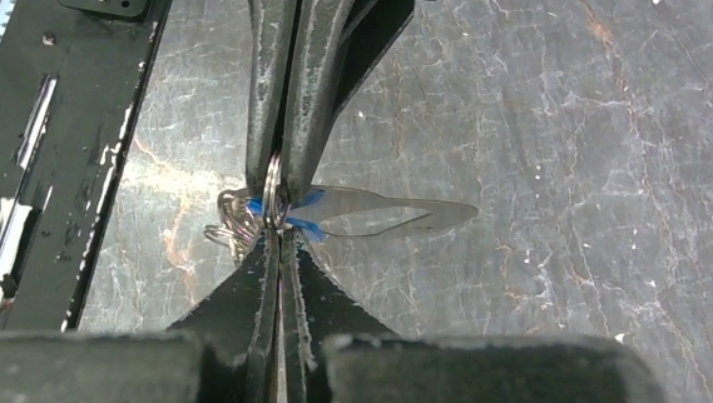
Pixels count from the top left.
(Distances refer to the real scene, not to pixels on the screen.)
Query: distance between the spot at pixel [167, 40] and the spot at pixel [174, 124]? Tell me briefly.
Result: Best guess: 7.0 cm.
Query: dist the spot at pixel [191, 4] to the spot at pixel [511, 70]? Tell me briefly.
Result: Looks like 25.2 cm.
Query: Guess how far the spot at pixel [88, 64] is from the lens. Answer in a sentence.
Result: I'd estimate 38.0 cm.
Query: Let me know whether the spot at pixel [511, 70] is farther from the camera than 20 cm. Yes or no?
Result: yes
